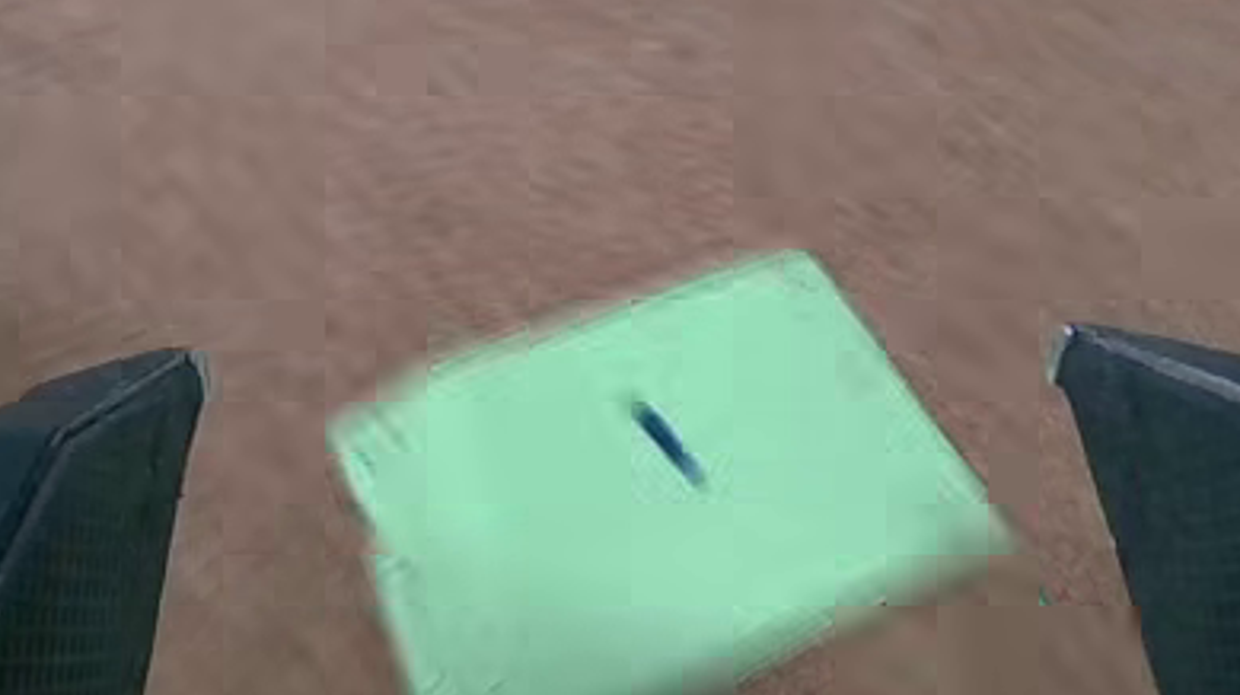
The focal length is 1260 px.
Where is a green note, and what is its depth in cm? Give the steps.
Position in the image: (626, 505)
Edge pixels: (388, 614), (899, 382)
Span in pixels = √((899 − 388)² + (614 − 382)²) = 561 px
True span ≈ 7.4 cm
Depth = focal length × true span ÷ span in pixels = 1260 × 7.4 ÷ 561 = 16.6 cm
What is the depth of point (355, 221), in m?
0.192
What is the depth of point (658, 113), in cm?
20.4
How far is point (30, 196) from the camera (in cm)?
19.8
